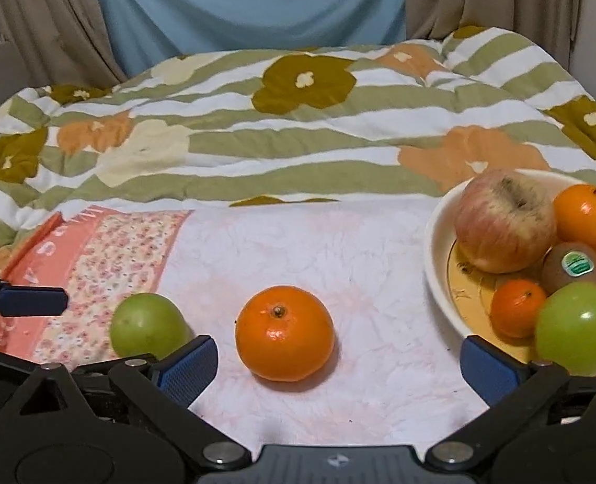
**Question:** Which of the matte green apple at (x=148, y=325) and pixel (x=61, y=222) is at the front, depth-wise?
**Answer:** I'd say the matte green apple at (x=148, y=325).

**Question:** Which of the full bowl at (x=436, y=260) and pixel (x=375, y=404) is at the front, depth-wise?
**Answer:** I'd say pixel (x=375, y=404).

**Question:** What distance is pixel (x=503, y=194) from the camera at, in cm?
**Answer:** 21.9 cm.

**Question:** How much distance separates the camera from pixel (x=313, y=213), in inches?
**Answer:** Roughly 13.2 in.

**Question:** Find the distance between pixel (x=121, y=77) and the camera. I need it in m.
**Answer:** The camera is 1.331 m from pixel (x=121, y=77).

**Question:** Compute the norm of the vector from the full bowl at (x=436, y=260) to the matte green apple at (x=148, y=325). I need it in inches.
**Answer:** Estimated: 7.4 in.

